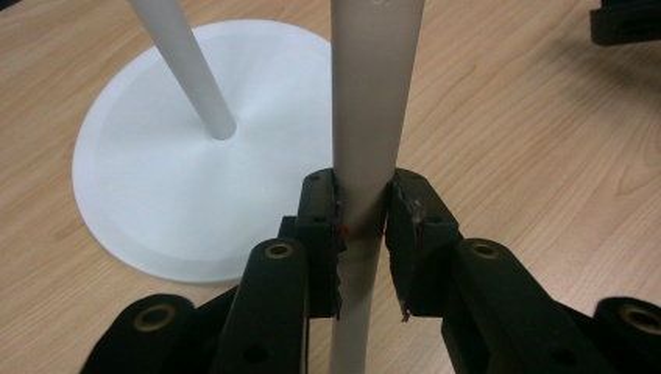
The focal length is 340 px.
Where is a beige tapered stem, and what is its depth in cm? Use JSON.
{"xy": [169, 21], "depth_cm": 15.2}
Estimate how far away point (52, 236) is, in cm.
21.9
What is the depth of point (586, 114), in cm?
23.3
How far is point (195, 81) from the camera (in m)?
0.186
